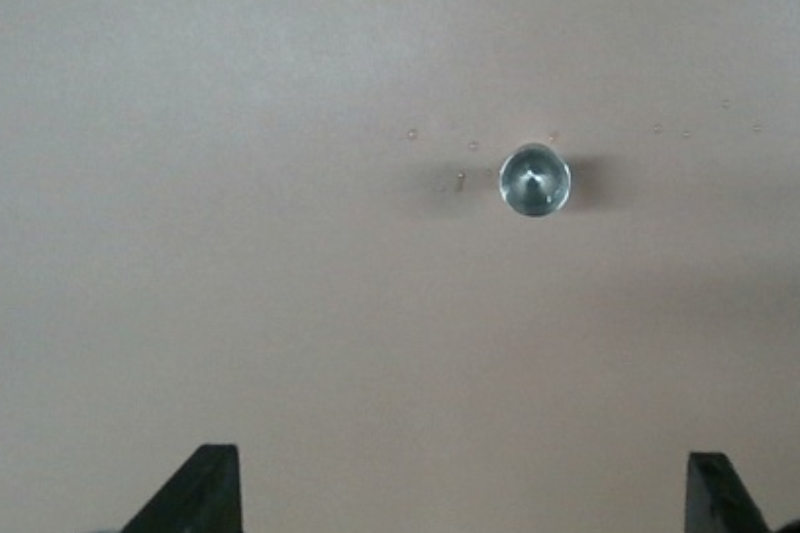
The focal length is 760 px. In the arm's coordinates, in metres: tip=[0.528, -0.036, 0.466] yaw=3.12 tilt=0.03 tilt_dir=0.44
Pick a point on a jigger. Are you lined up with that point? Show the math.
Jigger: at (536, 181)
Where the gripper would land: (515, 218)
Error right in the image: about 0.017 m
Error up in the image: about 0.039 m
Image right, in the arm's axes = (cos(yaw), sin(yaw)) = (cos(3.12), sin(3.12)) = (-1.000, 0.022)
Image up, in the arm's axes = (-sin(yaw), cos(yaw)) = (-0.022, -1.000)
Move = error right * image right + error up * image up = 0.017 * (-1.000, 0.022) + 0.039 * (-0.022, -1.000) = (-0.018, -0.039) m
Target = tip + move = (0.528, -0.036) + (-0.018, -0.039) = (0.510, -0.075) m
Distance to move = sqrt((-0.018)^2 + (-0.039)^2) = 0.043 m
Lined up (within 0.02 m)? 0.043 >= 0.02, so no
